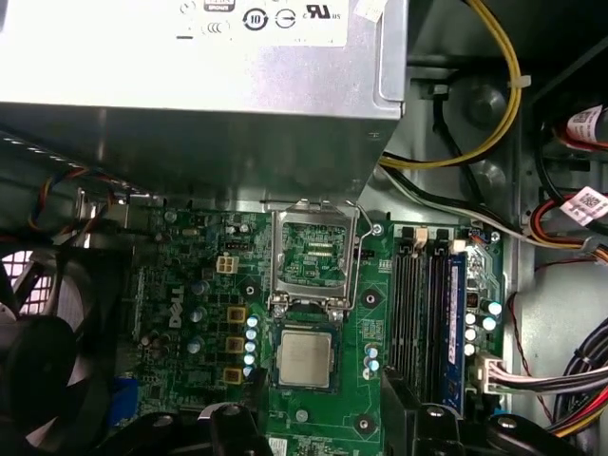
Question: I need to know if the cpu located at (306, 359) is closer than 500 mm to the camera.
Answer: yep

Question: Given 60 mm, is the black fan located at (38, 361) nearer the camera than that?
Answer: nope

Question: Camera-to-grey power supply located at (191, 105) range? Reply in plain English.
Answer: Around 102 mm.

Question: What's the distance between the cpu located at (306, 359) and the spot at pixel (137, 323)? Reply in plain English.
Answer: I get 110 mm.

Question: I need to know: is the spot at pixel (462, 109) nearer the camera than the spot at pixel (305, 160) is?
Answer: nope

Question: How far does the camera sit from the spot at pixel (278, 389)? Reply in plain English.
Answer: 229 mm from the camera.

